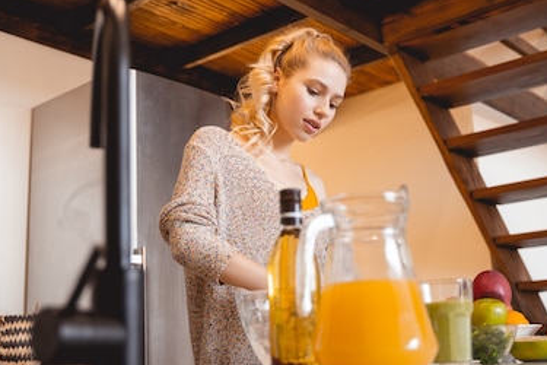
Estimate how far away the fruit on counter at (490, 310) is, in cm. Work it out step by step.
Opposite edges: (472, 312), (508, 312)
True size ≈ 6.3 cm
Size in the image = 508 - 472 = 36 px
Focal length ≈ 750 px
Distance = focal length × true size / size in the image = 750 × 6.3 / 36 = 131.2 cm
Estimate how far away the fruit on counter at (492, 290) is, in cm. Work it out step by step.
Opposite edges: (472, 289), (512, 289)
True size ≈ 8.0 cm
Size in the image = 512 - 472 = 40 px
Distance = focal length × true size / size in the image = 750 × 8.0 / 40 = 150.0 cm
